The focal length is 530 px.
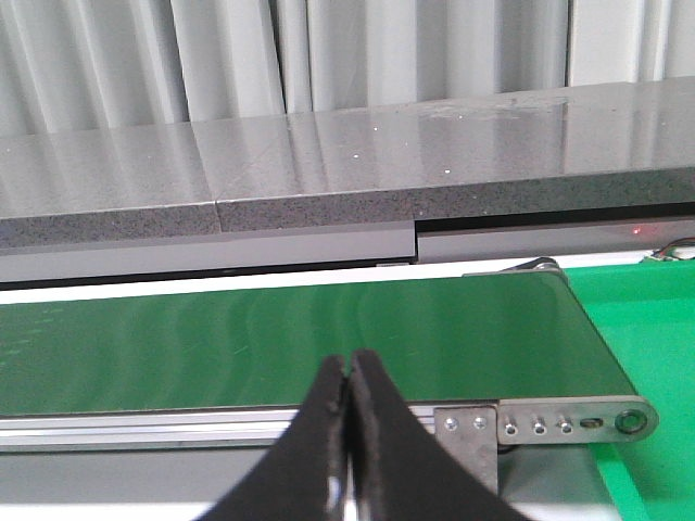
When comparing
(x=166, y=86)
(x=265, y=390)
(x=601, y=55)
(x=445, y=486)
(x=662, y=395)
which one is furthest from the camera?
(x=166, y=86)

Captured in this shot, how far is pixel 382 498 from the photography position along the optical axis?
0.07 metres

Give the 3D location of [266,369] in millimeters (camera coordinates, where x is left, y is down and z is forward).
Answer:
(49, 78, 342)

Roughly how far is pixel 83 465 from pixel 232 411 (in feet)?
0.49

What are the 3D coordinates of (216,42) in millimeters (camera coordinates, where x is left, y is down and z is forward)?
(280, -451, 1183)

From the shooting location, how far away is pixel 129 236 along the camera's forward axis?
626mm

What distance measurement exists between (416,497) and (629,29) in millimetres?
1235

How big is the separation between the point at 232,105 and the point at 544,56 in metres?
0.69

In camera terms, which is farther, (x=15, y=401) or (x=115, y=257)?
(x=115, y=257)

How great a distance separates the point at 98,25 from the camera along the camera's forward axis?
3.815 ft

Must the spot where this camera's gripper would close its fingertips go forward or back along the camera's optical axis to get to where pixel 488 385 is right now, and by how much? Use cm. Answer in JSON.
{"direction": "forward", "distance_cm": 18.9}

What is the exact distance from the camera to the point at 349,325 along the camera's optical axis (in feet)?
1.25

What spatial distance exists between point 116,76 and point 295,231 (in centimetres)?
83.4

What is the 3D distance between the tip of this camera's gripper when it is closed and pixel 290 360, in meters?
0.24

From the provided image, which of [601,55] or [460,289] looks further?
[601,55]

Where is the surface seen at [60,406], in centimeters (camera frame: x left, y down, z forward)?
(17.4, 9.7, 33.0)

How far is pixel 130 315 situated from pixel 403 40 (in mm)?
902

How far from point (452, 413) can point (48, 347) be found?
29.3 cm

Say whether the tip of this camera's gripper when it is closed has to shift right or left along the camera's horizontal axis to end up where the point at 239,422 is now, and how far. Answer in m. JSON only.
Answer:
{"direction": "left", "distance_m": 0.064}

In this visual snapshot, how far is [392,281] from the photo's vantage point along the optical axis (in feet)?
1.42

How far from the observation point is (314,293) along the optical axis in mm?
428

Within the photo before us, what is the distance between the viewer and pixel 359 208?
1.945 ft

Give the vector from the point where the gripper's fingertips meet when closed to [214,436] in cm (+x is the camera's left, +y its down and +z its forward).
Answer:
(7.9, 7.9, 19.9)

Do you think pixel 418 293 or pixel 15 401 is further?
pixel 418 293

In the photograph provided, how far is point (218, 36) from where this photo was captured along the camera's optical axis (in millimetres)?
1176

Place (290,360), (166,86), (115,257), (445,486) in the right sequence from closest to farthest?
(445,486) → (290,360) → (115,257) → (166,86)

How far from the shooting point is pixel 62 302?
1.502 feet
